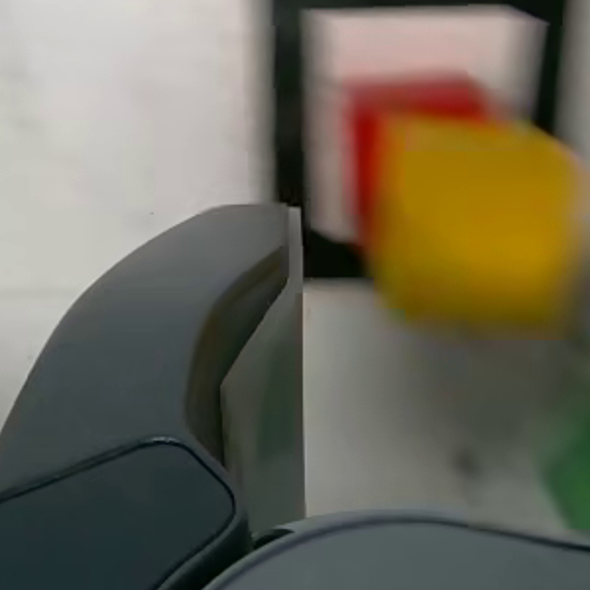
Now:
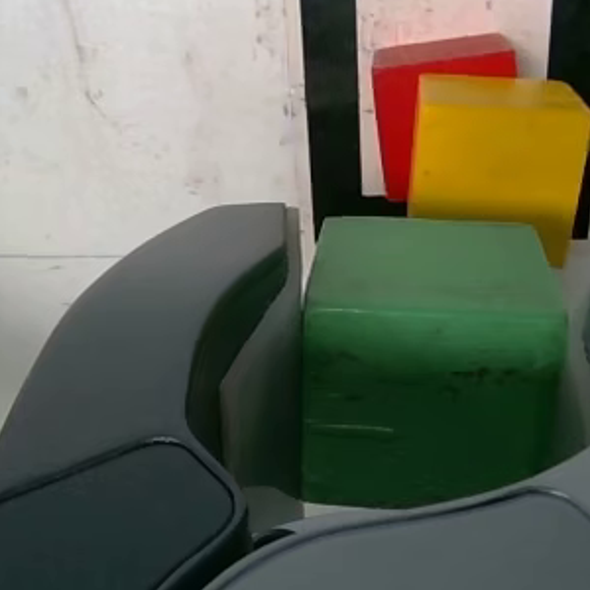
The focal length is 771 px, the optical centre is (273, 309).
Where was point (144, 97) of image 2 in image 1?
[85, 124]
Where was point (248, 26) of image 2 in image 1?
[204, 53]
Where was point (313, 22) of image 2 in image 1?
[271, 51]
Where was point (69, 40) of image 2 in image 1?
[2, 59]
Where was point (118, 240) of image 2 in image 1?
[53, 277]
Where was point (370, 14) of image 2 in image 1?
[332, 45]
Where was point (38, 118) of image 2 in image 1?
out of view
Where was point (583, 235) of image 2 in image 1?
hidden
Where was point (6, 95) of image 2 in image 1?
out of view
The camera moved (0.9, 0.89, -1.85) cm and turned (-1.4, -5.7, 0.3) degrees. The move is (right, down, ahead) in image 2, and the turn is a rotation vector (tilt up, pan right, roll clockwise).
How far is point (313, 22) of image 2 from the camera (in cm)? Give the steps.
Match in image 1: (271, 51)
Lens distortion: small
Corrected for the turn = (271, 51) rotated by (1.4, 5.7, -0.3) degrees = (347, 28)
Shift in x = 347 − 313 = 34 px
Pixels from centre = 347 − 273 = 74 px
Depth = (focal length × move right − pixels from centre × move ahead) / shift = (771 × 0.9 − 74 × (-1.85)) / 34 = (693.9 − (-136.9)) / 34 = 830.8 / 34 = 24.4 cm
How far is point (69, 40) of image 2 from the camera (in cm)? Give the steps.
Match in image 1: (2, 59)
Lens distortion: small
Corrected for the turn = (2, 59) rotated by (1.4, 5.7, -0.3) degrees = (82, 47)
Shift in x = 82 − 69 = 13 px
Pixels from centre = 82 − 273 = -191 px
Depth = (focal length × move right − pixels from centre × move ahead) / shift = (771 × 0.9 − (-191) × (-1.85)) / 13 = (693.9 − 353.35) / 13 = 340.55 / 13 = 26.2 cm
